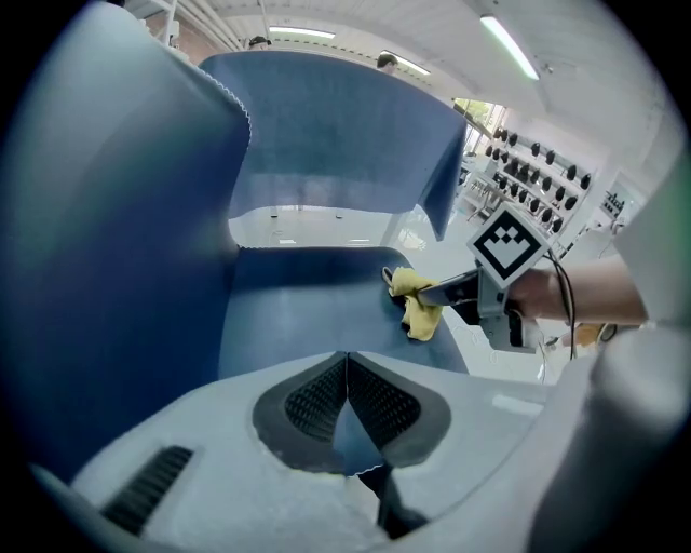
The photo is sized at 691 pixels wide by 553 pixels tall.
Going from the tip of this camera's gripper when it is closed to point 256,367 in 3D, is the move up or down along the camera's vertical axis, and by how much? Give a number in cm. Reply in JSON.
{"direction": "down", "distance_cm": 6.3}

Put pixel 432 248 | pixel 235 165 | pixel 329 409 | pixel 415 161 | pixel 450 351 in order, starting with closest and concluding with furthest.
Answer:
pixel 329 409, pixel 235 165, pixel 450 351, pixel 415 161, pixel 432 248

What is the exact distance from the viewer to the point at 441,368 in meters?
0.219

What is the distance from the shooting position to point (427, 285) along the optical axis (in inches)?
9.96

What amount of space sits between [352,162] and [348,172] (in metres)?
0.026

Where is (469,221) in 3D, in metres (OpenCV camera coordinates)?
(1.958, -0.835, 2.183)

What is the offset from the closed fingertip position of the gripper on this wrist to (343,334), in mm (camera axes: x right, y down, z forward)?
(-12, 34, 118)

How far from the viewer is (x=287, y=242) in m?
0.980

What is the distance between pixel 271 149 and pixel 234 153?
0.122 meters

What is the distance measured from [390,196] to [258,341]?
1.568 feet

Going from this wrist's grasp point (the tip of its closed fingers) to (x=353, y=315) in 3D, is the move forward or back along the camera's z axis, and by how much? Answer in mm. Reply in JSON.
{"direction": "forward", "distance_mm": 143}

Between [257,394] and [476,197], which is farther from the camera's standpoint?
[476,197]

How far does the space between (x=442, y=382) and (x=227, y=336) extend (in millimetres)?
242

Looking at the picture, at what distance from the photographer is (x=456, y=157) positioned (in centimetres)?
34.9

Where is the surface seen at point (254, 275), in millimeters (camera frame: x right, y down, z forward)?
(-158, 3, 257)

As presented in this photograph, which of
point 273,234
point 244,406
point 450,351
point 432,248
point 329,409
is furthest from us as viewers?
point 432,248

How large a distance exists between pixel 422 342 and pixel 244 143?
0.429 meters

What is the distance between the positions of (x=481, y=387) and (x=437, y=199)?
1.822 feet

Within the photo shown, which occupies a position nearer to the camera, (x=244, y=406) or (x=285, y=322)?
(x=244, y=406)

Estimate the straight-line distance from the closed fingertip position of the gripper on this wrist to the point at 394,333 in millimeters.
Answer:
159

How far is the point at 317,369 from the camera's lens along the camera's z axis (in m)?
0.082

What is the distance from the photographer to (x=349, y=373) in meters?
0.099

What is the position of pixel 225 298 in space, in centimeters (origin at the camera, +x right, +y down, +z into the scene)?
(-17.9, 3.6, 20.7)

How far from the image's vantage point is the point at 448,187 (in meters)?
0.415

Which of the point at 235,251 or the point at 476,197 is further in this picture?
the point at 476,197

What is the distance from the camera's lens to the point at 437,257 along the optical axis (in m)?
1.250

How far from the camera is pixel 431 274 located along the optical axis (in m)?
1.083
